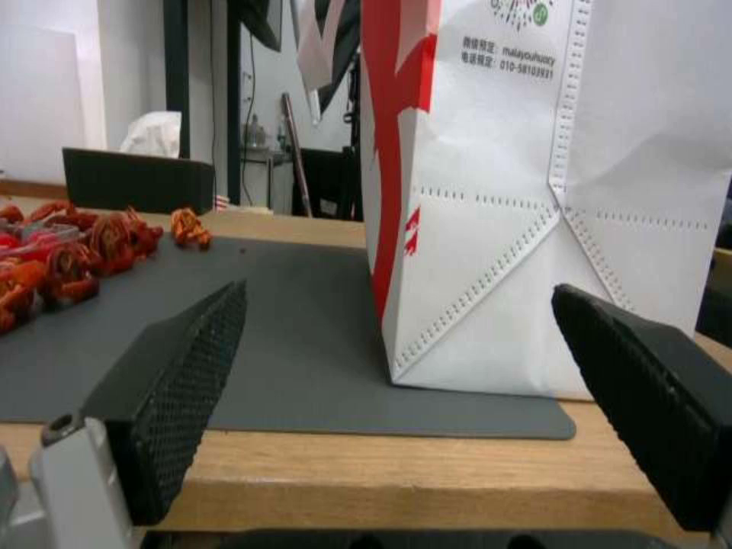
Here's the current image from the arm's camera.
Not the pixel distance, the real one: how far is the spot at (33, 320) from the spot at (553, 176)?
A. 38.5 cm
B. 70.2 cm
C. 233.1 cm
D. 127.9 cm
A.
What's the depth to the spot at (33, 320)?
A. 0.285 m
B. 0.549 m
A.
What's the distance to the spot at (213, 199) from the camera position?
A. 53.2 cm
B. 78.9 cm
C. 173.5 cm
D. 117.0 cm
B.
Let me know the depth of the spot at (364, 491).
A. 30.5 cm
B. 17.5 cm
B.
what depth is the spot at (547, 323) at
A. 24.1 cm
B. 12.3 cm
A.
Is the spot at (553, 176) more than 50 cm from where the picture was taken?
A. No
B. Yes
A.
